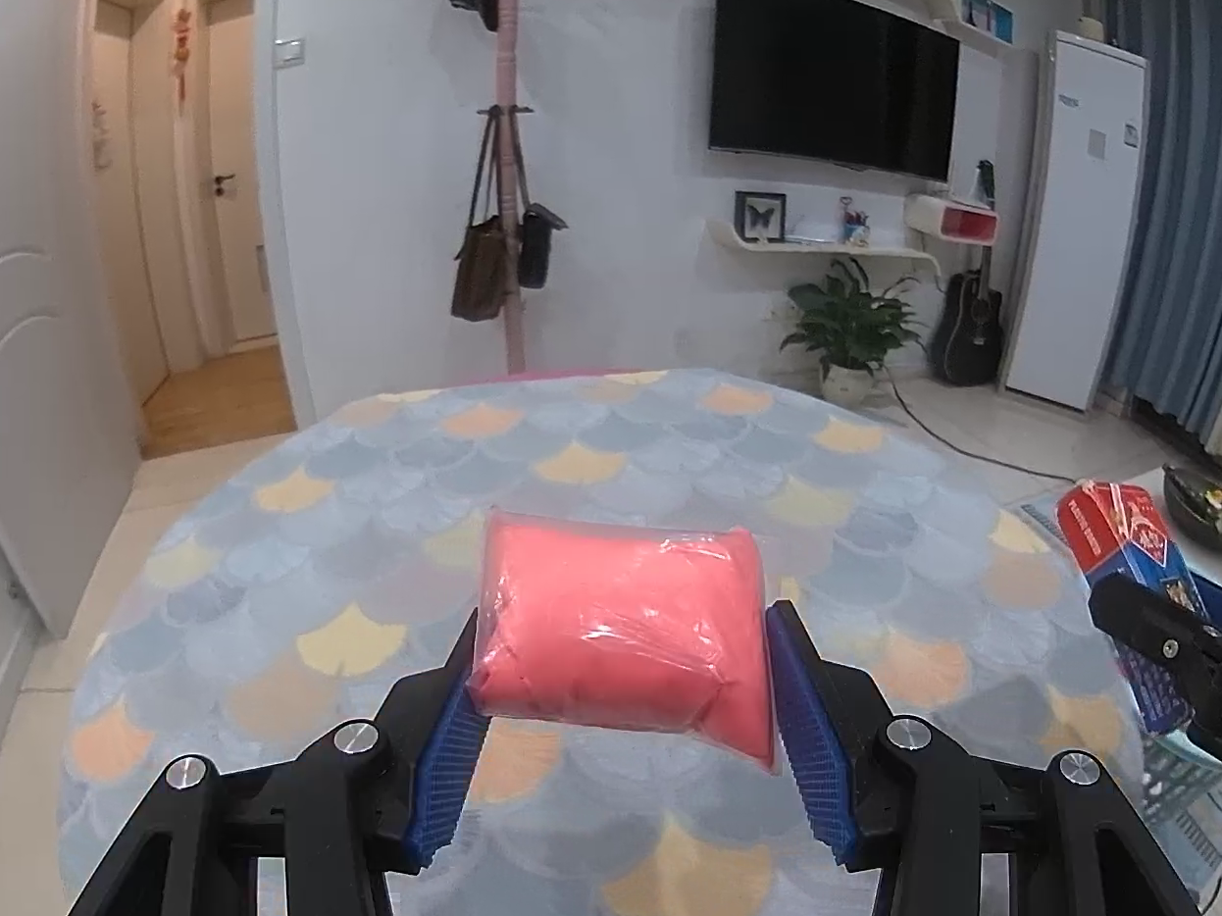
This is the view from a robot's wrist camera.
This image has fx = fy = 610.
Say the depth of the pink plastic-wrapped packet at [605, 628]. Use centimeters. It's about 10.2cm away.
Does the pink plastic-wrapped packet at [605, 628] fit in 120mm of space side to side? yes
